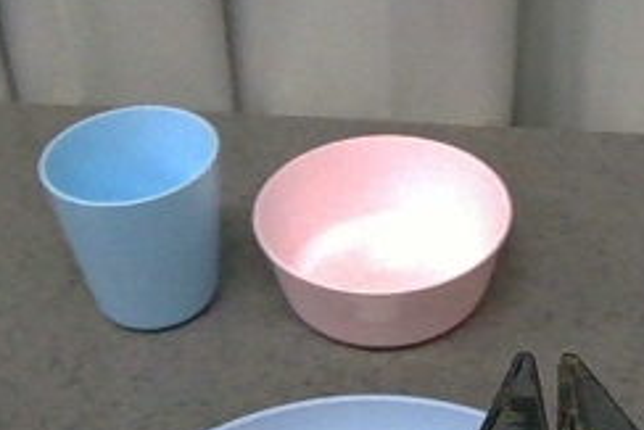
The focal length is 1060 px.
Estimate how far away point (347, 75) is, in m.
0.646
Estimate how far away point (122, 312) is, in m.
0.486
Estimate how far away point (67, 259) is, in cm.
54.2
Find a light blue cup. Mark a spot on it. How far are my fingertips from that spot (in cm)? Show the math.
Where the fingertips would meet: pixel (516, 380), depth ≈ 10.0 cm
Light blue cup: pixel (125, 164), depth ≈ 51.3 cm
Ahead = object depth - fingertip depth = 51.3 - 10.0 = 41.3 cm
Right of the fingertips ≈ -15.8 cm
Down from the fingertips ≈ -1.3 cm
Distance = √(ahead² + right² + down²) = √(41.3² + (-15.8)² + (-1.3)²) = 44.2 cm
